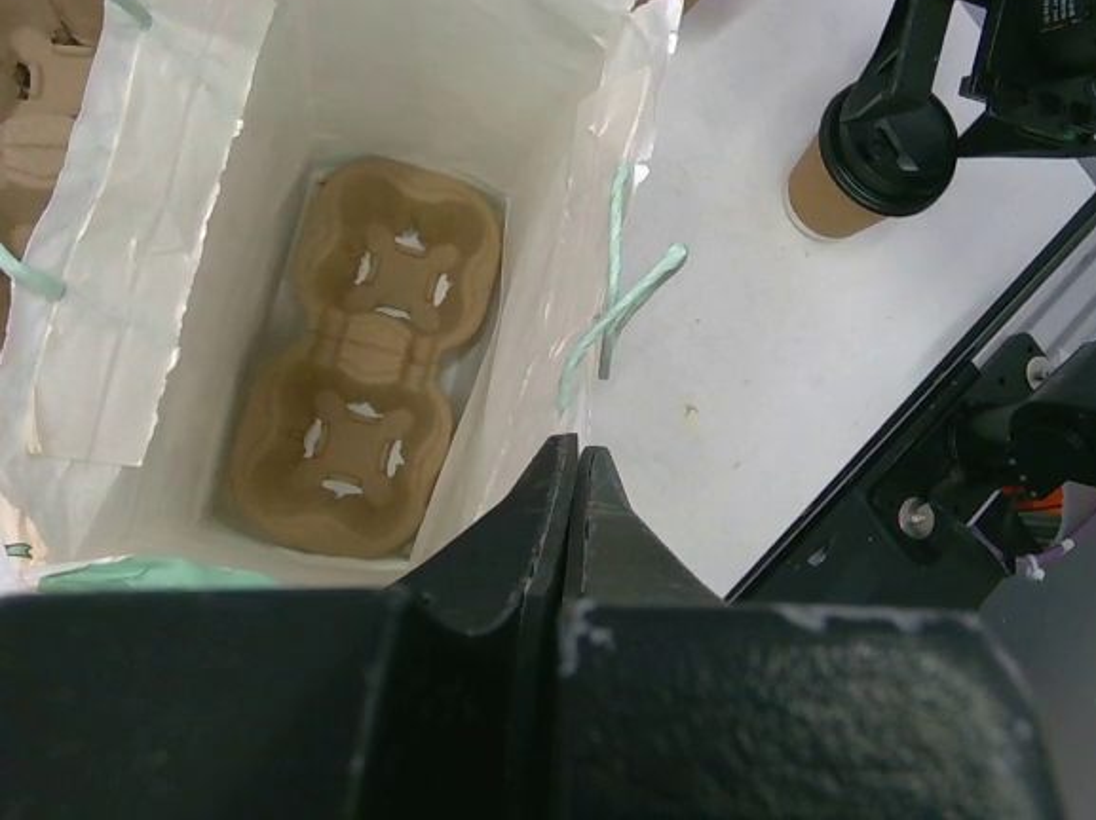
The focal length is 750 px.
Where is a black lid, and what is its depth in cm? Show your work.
Position in the image: (893, 164)
Edges: (822, 146), (956, 161)
Apparent size = √((956 - 822)² + (161 - 146)²) = 135 px
Actual size ≈ 8.5 cm
Distance = focal length · actual size / apparent size = 750 · 8.5 / 135 = 47.2 cm
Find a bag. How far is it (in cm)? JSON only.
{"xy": [445, 40], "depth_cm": 29.3}
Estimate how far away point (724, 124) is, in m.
0.534
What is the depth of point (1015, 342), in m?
0.574
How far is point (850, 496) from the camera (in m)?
0.526
